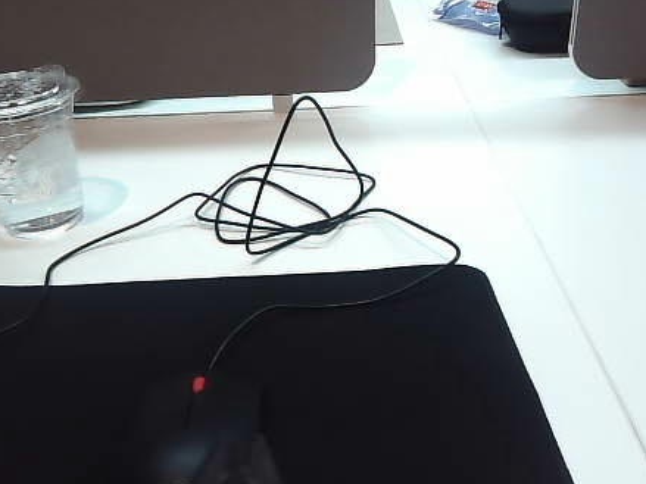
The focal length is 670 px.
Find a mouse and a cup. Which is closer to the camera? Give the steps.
Mouse: pixel (197, 418), depth: about 28.6 cm
Cup: pixel (21, 152), depth: about 46.9 cm
Compare the depths: 28.6 < 46.9
Closer: mouse
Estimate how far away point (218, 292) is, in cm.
41.8
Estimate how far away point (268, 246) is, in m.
0.47
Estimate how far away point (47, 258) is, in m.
0.48
